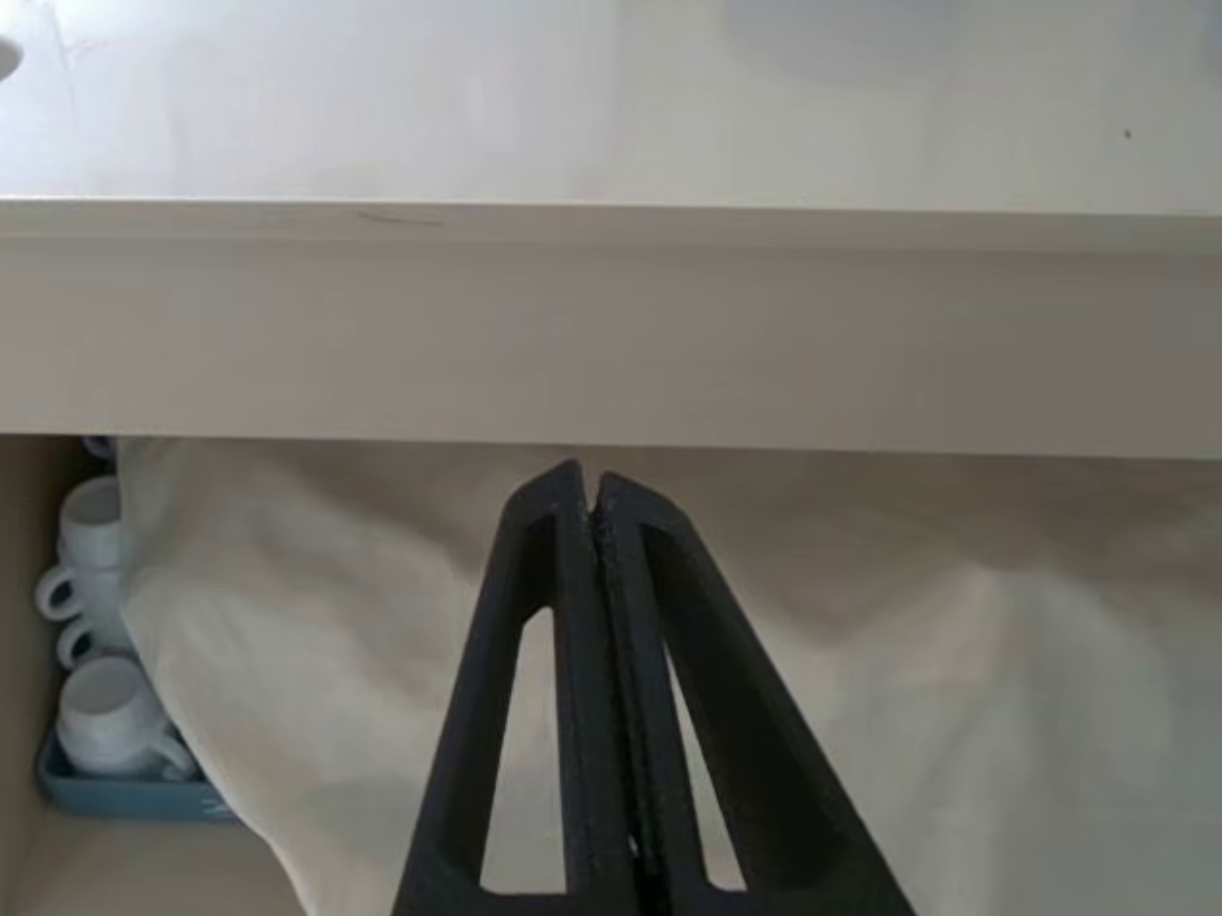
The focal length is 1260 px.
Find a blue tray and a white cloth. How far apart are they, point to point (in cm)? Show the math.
Blue tray: pixel (122, 798), depth ≈ 80.7 cm
White cloth: pixel (1035, 620), depth ≈ 66.7 cm
Offset across the image ≈ 53.8 cm
Depth offset = 80.7 - 66.7 = 14.0 cm
Straight-line distance = √(offset across the image² + depth offset²) = √(53.8² + 14.0²) = 55.6 cm
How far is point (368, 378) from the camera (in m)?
0.463
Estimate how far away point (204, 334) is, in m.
0.453
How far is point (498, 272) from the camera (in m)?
0.427
